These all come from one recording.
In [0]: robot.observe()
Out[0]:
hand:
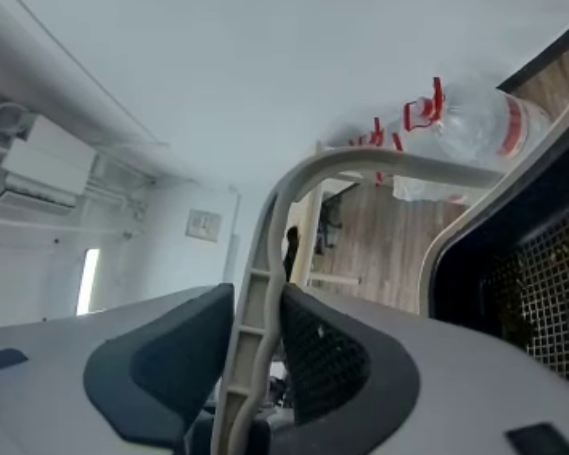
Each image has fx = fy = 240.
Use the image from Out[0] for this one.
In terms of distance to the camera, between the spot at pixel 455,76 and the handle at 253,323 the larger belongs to the spot at pixel 455,76.
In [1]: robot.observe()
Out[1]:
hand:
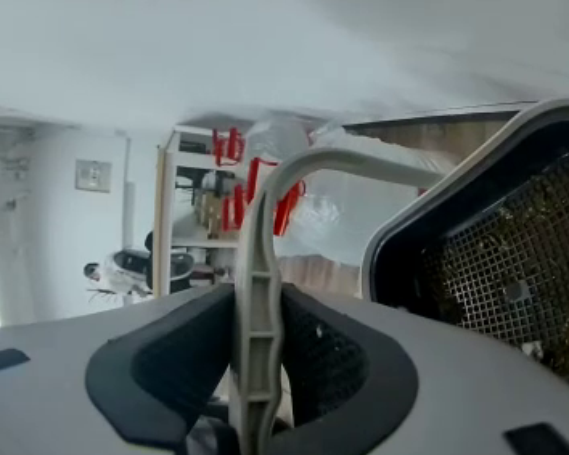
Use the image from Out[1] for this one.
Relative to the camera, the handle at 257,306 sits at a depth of 0.11 m.
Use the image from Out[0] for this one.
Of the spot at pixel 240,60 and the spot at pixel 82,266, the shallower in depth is the spot at pixel 240,60.
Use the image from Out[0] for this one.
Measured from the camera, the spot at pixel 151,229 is 3.36 m away.
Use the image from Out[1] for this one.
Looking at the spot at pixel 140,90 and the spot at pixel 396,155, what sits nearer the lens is the spot at pixel 396,155.
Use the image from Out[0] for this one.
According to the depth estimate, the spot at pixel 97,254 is 2.72 m from the camera.
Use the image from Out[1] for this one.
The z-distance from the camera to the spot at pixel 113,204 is 2.72 m.
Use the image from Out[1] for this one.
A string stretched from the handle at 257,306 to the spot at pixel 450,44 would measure 0.37 m.
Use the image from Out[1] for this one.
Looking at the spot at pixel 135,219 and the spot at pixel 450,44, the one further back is the spot at pixel 135,219.
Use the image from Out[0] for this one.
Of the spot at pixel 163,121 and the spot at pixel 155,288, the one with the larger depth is the spot at pixel 155,288.
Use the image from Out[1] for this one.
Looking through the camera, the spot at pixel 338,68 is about 0.37 m away.
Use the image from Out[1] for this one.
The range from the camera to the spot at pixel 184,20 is 0.23 m.
